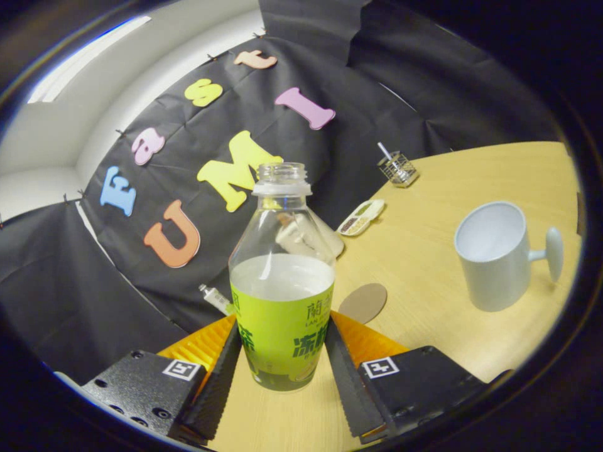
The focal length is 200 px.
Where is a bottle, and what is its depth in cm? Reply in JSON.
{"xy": [281, 275], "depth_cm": 9.0}
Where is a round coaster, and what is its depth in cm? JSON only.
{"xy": [364, 302], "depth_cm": 29.1}
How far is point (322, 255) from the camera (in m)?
0.10
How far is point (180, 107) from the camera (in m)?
0.74
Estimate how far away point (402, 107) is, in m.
0.69
